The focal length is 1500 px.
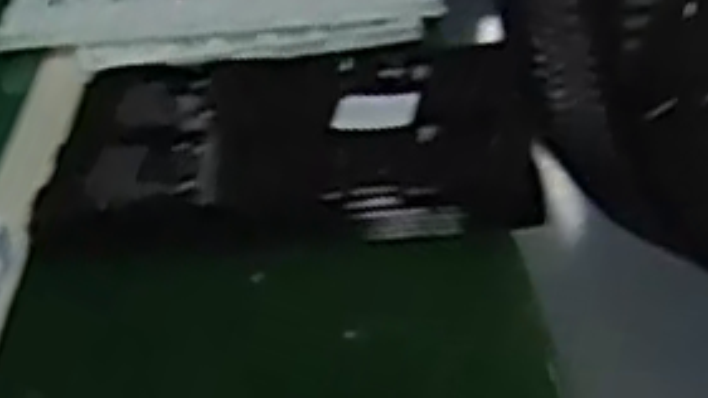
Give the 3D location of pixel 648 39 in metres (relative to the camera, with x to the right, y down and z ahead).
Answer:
(0.123, -0.067, 0.629)

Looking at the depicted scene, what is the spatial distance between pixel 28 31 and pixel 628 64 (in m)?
0.700

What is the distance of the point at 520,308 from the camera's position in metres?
0.892

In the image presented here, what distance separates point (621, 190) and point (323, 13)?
67.1cm

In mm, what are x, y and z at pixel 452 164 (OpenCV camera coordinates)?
(67, -23, 1020)

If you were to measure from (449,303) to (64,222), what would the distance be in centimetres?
24.3

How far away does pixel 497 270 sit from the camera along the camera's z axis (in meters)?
0.914

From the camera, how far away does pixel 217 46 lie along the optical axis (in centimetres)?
122.4

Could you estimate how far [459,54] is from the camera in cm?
116.2

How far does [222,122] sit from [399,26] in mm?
281

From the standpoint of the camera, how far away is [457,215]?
0.927 meters

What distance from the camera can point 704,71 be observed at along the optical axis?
0.638 meters

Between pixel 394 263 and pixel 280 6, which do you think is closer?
pixel 394 263

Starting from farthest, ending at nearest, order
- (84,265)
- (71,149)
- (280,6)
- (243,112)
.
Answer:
1. (280,6)
2. (243,112)
3. (71,149)
4. (84,265)

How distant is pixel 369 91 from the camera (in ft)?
3.537

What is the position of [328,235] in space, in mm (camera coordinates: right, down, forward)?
(-16, 23, 931)

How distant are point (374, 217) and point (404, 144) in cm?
10.6

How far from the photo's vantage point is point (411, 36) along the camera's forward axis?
4.260ft

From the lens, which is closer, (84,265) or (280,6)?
(84,265)

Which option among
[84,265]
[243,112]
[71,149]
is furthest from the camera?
[243,112]

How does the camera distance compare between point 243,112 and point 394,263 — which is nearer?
point 394,263

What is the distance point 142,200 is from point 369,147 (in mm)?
178

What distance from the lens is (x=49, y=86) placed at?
1141 mm
